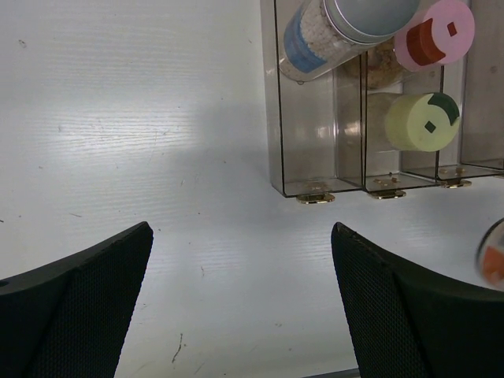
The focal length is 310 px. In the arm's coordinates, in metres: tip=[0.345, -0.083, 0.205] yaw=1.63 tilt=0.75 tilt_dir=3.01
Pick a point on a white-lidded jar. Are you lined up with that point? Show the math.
White-lidded jar: at (327, 31)
Going straight down, the gripper lands at: (217, 181)
Error right in the picture ~ 0.065 m
Error up in the picture ~ 0.112 m
Picture right, in the arm's axes = (cos(yaw), sin(yaw)) = (cos(1.63), sin(1.63)) = (-0.059, 0.998)
Picture up, in the arm's axes = (-sin(yaw), cos(yaw)) = (-0.998, -0.059)
Move = error right * picture right + error up * picture up = 0.065 * (-0.059, 0.998) + 0.112 * (-0.998, -0.059) = (-0.116, 0.058) m
Goal = tip + move = (0.345, -0.083) + (-0.116, 0.058) = (0.229, -0.025) m
Distance to move = sqrt((-0.116)**2 + 0.058**2) = 0.130 m
Lined up (within 0.02 m)? 0.130 >= 0.02, so no
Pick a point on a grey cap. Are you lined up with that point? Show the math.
Grey cap: at (366, 21)
Going straight down, the gripper lands at: (217, 181)
Error right in the picture ~ 0.080 m
Error up in the picture ~ 0.111 m
Picture right, in the arm's axes = (cos(yaw), sin(yaw)) = (cos(1.63), sin(1.63)) = (-0.059, 0.998)
Picture up, in the arm's axes = (-sin(yaw), cos(yaw)) = (-0.998, -0.059)
Move = error right * picture right + error up * picture up = 0.080 * (-0.059, 0.998) + 0.111 * (-0.998, -0.059) = (-0.115, 0.073) m
Goal = tip + move = (0.345, -0.083) + (-0.115, 0.073) = (0.230, -0.010) m
Distance to move = sqrt((-0.115)**2 + 0.073**2) = 0.136 m
Lined up (within 0.02 m)? 0.136 >= 0.02, so no
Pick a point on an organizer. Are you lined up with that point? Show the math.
Organizer: at (323, 153)
Going straight down, the gripper lands at: (217, 181)
Error right in the picture ~ 0.119 m
Error up in the picture ~ 0.030 m
Picture right, in the arm's axes = (cos(yaw), sin(yaw)) = (cos(1.63), sin(1.63)) = (-0.059, 0.998)
Picture up, in the arm's axes = (-sin(yaw), cos(yaw)) = (-0.998, -0.059)
Move = error right * picture right + error up * picture up = 0.119 * (-0.059, 0.998) + 0.030 * (-0.998, -0.059) = (-0.037, 0.117) m
Goal = tip + move = (0.345, -0.083) + (-0.037, 0.117) = (0.308, 0.034) m
Distance to move = sqrt((-0.037)**2 + 0.117**2) = 0.123 m
Lined up (within 0.02 m)? 0.123 >= 0.02, so no
